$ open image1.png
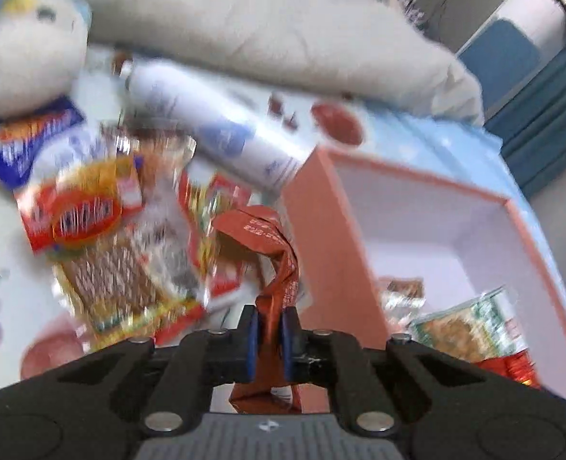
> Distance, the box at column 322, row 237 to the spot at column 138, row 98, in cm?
22.3 cm
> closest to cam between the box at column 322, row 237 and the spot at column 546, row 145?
The box at column 322, row 237
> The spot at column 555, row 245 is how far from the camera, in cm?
189.2 cm
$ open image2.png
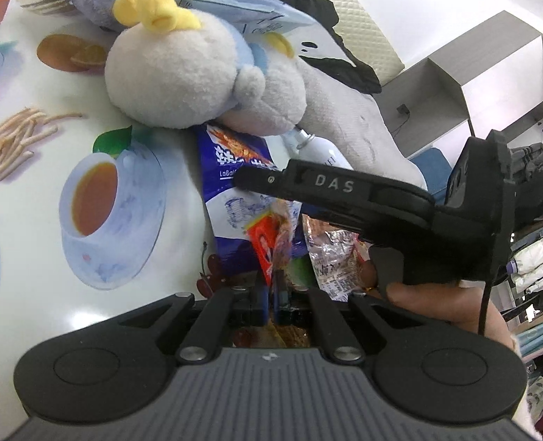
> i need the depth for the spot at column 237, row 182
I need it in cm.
19.2 cm
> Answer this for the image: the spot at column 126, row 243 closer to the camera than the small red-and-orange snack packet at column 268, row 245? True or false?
True
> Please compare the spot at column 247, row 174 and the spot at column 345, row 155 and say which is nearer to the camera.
The spot at column 247, row 174
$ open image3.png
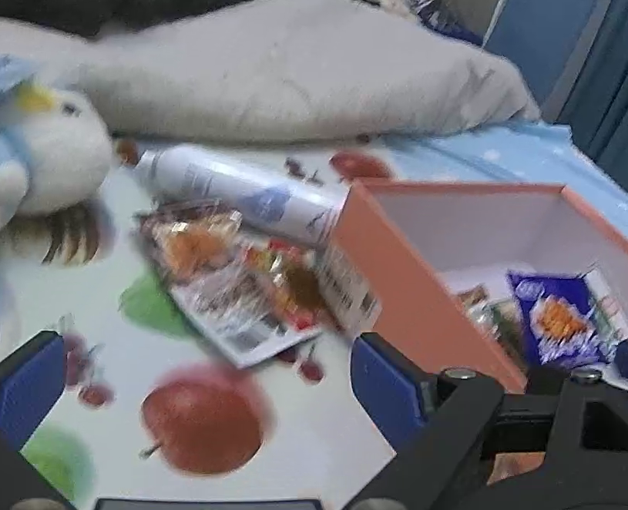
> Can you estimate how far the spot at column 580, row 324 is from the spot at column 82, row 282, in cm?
44.8 cm
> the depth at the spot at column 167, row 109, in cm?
63.9 cm
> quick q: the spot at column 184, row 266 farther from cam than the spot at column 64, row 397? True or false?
True
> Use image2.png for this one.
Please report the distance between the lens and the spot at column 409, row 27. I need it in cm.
139.4 cm
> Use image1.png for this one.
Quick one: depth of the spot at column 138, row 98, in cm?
31.3 cm
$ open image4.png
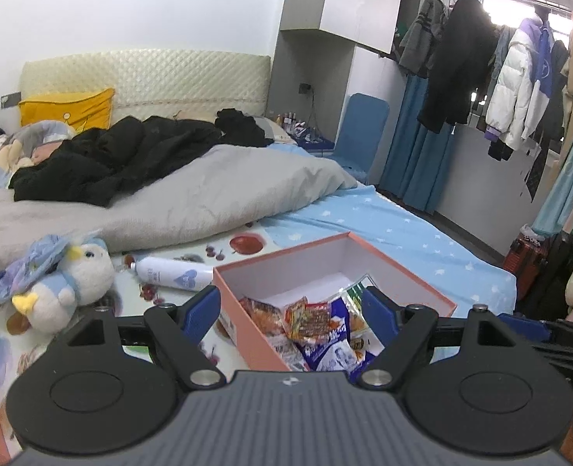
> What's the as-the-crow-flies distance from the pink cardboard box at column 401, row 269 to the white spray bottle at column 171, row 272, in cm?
47.3 cm
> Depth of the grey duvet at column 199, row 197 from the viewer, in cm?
79.2 cm
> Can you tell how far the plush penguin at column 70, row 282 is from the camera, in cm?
42.9 cm
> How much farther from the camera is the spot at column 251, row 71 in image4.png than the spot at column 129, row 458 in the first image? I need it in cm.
187.4 cm
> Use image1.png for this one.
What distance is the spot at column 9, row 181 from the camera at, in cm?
21.3 cm
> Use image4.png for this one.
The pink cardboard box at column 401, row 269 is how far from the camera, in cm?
57.0 cm
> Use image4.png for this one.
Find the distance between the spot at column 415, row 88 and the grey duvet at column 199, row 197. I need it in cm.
228.1 cm
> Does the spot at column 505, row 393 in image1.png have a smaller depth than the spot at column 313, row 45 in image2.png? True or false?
True
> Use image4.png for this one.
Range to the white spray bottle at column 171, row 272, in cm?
56.3 cm
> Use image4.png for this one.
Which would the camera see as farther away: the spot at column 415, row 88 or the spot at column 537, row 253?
The spot at column 415, row 88
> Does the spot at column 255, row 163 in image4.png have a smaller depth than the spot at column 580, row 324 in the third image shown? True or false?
False
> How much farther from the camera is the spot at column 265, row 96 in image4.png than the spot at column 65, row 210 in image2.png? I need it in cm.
197.9 cm
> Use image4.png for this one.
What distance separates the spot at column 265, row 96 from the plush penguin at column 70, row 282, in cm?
203.5 cm
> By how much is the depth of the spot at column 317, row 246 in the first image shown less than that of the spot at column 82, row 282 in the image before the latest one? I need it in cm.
21.8 cm
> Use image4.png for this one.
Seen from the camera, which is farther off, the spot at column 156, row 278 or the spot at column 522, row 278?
The spot at column 522, row 278
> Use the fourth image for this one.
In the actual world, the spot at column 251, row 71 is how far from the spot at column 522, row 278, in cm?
237.5 cm
